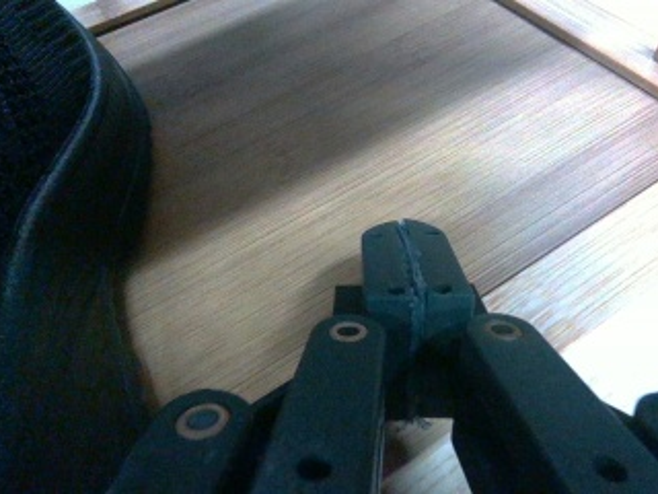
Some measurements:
What's the z-distance of the bottom shelf board seen at (332, 134) from the camera?
A: 7.8 cm
B: 14.7 cm
Answer: B
whats closer to the camera the spot at pixel (202, 367) or the spot at pixel (210, 169)
A: the spot at pixel (210, 169)
B: the spot at pixel (202, 367)
Answer: B
Give me the depth of the spot at pixel (227, 320).
A: 11.6 cm
B: 25.5 cm
Answer: A
closer to camera: the spot at pixel (545, 163) or the spot at pixel (383, 295)?
A: the spot at pixel (383, 295)
B: the spot at pixel (545, 163)
Answer: A
How far does the spot at pixel (480, 266) lie from the point of view of this shot?
A: 17.7 cm
B: 27.6 cm
C: 11.3 cm
Answer: C
Find the distance between the spot at pixel (227, 320) and the bottom shelf board seen at (332, 134).
A: 3.6 cm
B: 6.9 cm
Answer: B
More than 20 cm between the camera and the spot at pixel (605, 192)?
A: No
B: Yes
Answer: A
